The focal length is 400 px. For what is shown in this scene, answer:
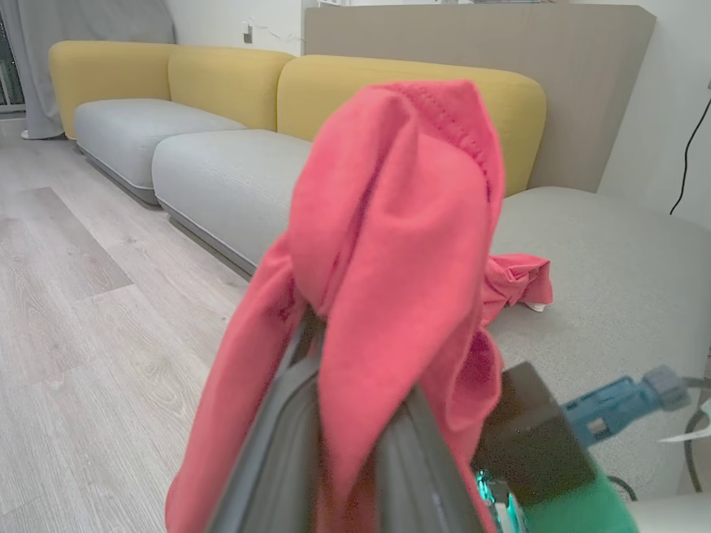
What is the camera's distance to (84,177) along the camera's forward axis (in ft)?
6.97

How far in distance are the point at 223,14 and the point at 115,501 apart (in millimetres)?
2817

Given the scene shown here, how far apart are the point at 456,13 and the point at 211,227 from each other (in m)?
1.19

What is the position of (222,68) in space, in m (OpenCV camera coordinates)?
(-0.729, -1.082, 2.122)

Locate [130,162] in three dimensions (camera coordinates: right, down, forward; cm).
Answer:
(-100.3, -46.6, 173.7)

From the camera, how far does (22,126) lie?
2.86 m

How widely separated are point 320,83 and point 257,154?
0.54m

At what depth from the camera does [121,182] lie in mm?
1928

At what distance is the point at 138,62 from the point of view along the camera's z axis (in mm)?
2414

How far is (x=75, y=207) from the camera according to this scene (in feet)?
5.73

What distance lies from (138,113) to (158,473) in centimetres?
178.8

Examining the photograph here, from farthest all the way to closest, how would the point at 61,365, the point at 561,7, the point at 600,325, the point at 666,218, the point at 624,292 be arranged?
1. the point at 561,7
2. the point at 666,218
3. the point at 61,365
4. the point at 624,292
5. the point at 600,325

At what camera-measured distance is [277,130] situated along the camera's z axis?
2008 mm

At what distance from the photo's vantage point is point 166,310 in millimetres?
1151

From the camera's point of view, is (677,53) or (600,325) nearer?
(600,325)

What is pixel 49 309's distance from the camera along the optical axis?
3.646 feet

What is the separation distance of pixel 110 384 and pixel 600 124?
152.5cm

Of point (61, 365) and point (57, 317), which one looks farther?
point (57, 317)

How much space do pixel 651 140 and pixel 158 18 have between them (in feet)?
11.02

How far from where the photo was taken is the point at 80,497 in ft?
2.19

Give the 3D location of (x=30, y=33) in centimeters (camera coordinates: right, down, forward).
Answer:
(-223.3, -159.9, 257.3)

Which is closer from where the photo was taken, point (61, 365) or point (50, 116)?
point (61, 365)

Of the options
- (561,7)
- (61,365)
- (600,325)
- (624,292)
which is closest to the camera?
(600,325)
